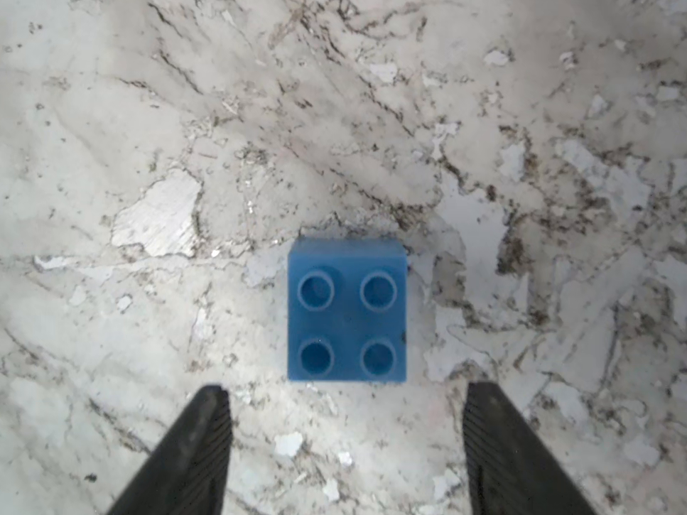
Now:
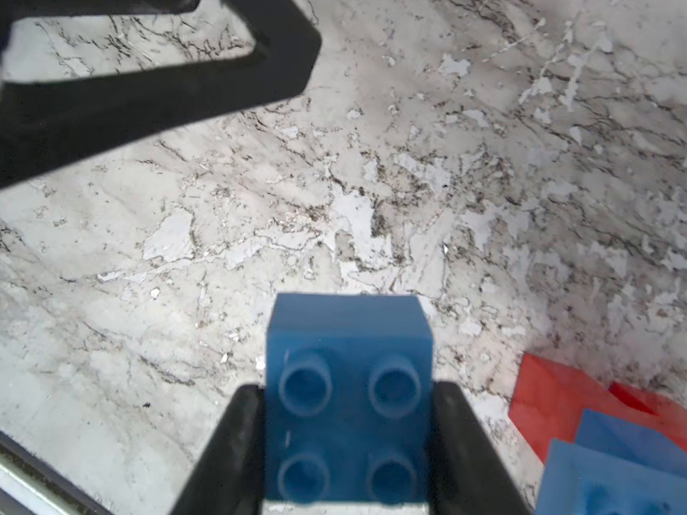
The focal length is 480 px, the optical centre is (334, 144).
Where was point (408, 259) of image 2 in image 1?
[553, 321]
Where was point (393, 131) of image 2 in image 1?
[563, 98]
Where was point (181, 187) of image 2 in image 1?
[188, 135]
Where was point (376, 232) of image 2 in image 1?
[506, 267]
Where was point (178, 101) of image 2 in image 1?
moved
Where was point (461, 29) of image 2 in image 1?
out of view
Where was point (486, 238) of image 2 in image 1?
out of view
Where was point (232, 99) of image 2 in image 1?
moved
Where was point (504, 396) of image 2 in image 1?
out of view
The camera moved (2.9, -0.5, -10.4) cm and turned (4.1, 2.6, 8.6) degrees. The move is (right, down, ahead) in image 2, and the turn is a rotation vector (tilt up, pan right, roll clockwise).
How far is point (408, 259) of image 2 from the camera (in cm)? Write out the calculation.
In image 1: (553, 321)
Lens distortion: small, but non-square pixels can throw off triangulation
Estimated depth ≈ 24.7 cm
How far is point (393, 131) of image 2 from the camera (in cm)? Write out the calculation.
In image 1: (563, 98)
Lens distortion: small
Without the rotation = (563, 98) rotated by (-4.1, -2.6, -8.6) degrees = (529, 102)
Shift in x = 529 − 393 = 136 px
Pixels from centre = 529 − 334 = 195 px
Depth = (focal length × move right − pixels from centre × move ahead) ÷ shift = (480 × 2.9 − 195 × (-10.4)) ÷ 136 = (1392 − (-2028)) ÷ 136 = 3420 ÷ 136 = 25.1 cm
